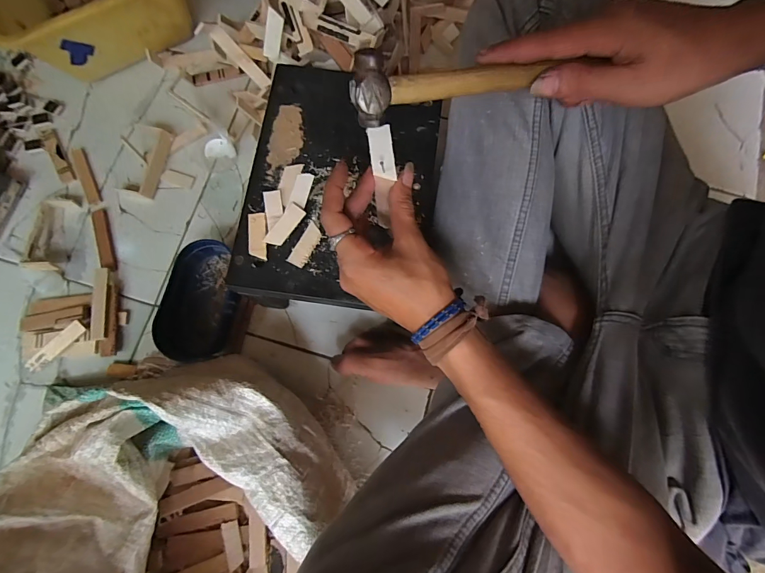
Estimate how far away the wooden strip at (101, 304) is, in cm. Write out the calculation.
Opposite edges: (102, 267), (97, 340)
Real span ≈ 9.9 cm
Span in the image = √((102 − 97)² + (340 − 267)²) = 73 px
Focal length ≈ 380 px
Depth = focal length × real span / span in the image = 380 × 9.9 / 73 = 51.5 cm
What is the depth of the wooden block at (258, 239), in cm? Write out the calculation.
Opposite edges: (257, 212), (258, 259)
Real span ≈ 5.0 cm
Span in the image = √((258 − 257)² + (259 − 212)²) = 47 px
Depth = focal length × real span / span in the image = 380 × 5.0 / 47 = 40.4 cm
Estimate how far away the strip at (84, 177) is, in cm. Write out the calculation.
Opposite edges: (74, 148), (95, 205)
Real span ≈ 9.1 cm
Span in the image = √((95 − 74)² + (205 − 148)²) = 61 px
Depth = focal length × real span / span in the image = 380 × 9.1 / 61 = 56.7 cm
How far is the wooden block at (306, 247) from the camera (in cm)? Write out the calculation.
Opposite edges: (317, 226), (294, 265)
Real span ≈ 4.9 cm
Span in the image = √((317 − 294)² + (265 − 226)²) = 45 px
Depth = focal length × real span / span in the image = 380 × 4.9 / 45 = 41.4 cm
